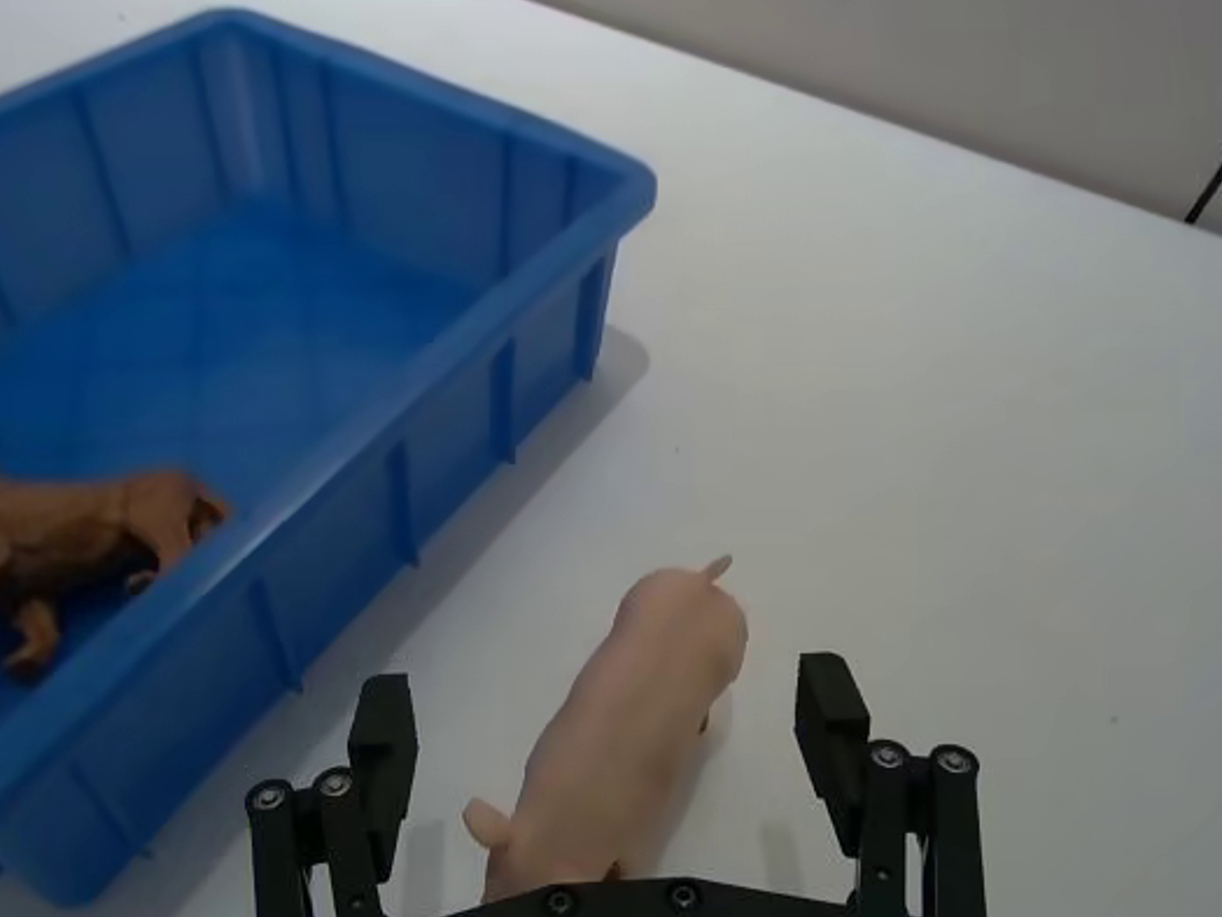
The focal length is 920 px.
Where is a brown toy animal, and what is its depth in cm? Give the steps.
Position in the image: (12, 537)
Edges: (20, 677), (33, 481)
Size in the image = sqrt((33 - 20)^2 + (677 - 481)^2) = 196 px
True size ≈ 4.6 cm
Depth = focal length * true size / size in the image = 920 * 4.6 / 196 = 21.6 cm
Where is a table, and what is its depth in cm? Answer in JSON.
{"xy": [1050, 362], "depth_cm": 34.5}
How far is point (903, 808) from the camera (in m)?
0.142
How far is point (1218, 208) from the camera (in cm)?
42.4
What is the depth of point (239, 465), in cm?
27.1
